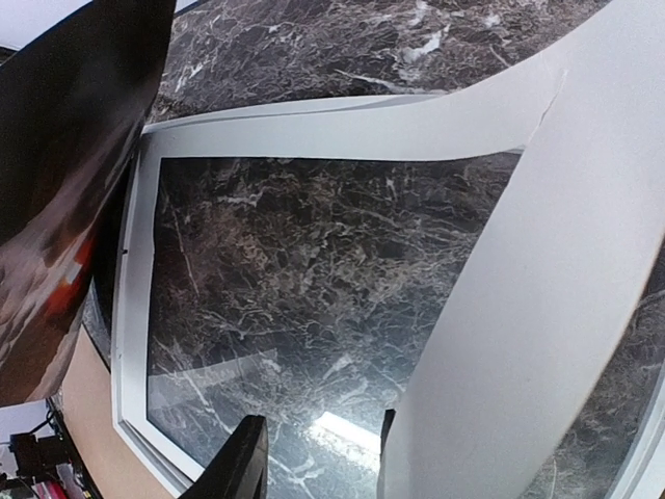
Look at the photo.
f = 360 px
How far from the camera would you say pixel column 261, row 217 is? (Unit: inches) Around 8.9 inches.
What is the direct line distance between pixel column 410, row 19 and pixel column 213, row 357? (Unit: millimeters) Around 260 millimeters.
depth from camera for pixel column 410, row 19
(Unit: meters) Around 0.170 meters.
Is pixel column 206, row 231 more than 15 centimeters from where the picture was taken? Yes.
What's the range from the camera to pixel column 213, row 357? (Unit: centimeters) Around 24.7 centimeters.
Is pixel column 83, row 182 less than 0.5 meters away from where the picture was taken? Yes.
